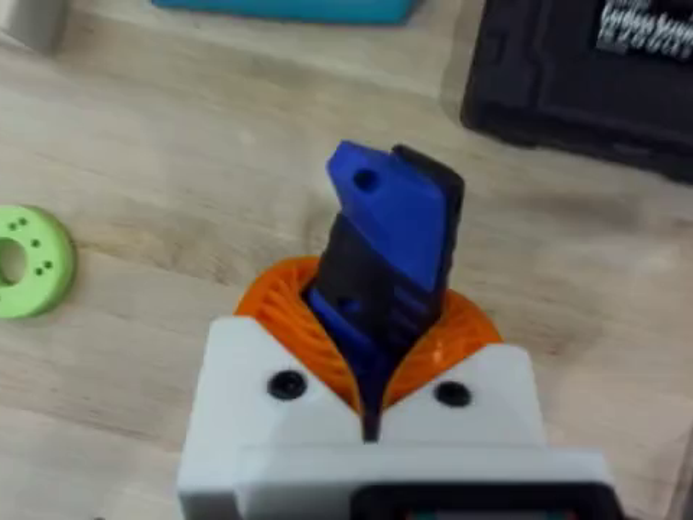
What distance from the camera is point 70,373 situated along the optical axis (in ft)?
1.41

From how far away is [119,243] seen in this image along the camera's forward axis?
427 millimetres

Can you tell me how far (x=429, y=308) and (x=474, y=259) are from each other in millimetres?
284

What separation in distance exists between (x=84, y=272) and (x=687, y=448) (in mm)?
502

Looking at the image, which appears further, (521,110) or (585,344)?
(585,344)

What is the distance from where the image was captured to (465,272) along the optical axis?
0.42 m

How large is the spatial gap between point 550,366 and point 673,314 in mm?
106

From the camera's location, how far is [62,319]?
428 millimetres

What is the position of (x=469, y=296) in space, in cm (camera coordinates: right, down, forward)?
(9.9, 2.9, 42.1)

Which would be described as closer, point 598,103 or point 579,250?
point 598,103

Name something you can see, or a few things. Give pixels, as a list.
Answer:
- blue screwdriver [390, 230]

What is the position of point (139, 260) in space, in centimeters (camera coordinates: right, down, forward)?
(-16.6, 0.0, 42.7)

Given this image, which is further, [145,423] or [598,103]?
[145,423]

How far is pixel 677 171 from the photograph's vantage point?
387 mm

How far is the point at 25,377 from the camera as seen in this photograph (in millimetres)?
429

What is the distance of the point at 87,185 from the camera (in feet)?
1.40

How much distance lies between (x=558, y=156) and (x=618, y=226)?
2.89 inches

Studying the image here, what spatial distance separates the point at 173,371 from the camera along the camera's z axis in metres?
0.43
